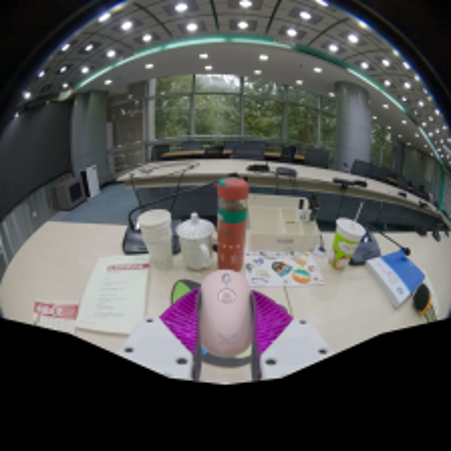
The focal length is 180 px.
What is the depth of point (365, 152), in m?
2.724
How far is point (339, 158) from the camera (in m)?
3.320
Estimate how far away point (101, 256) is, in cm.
44.6
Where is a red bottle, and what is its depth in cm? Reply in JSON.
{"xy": [232, 194], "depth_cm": 33.8}
